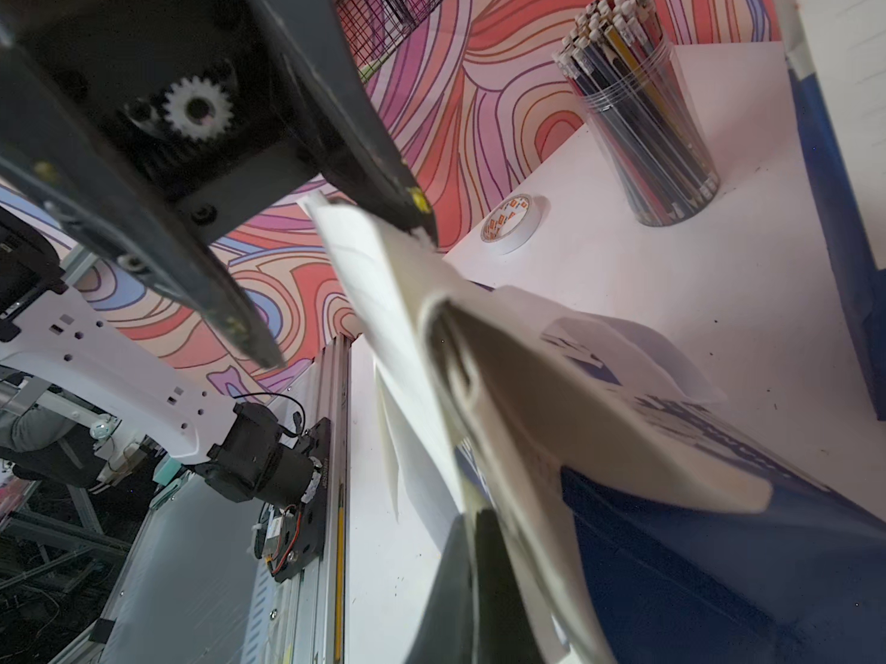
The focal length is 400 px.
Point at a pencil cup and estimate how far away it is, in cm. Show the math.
Pixel: (638, 128)
Edge pixels: (624, 75), (679, 221)
Apparent size = sqrt((679 - 624)^2 + (221 - 75)^2) = 156 px
Actual size ≈ 14.6 cm
Distance = focal length * actual size / apparent size = 400 * 14.6 / 156 = 37.4 cm
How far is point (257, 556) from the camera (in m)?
0.513
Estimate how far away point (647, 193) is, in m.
0.390
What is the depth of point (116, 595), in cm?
71.4
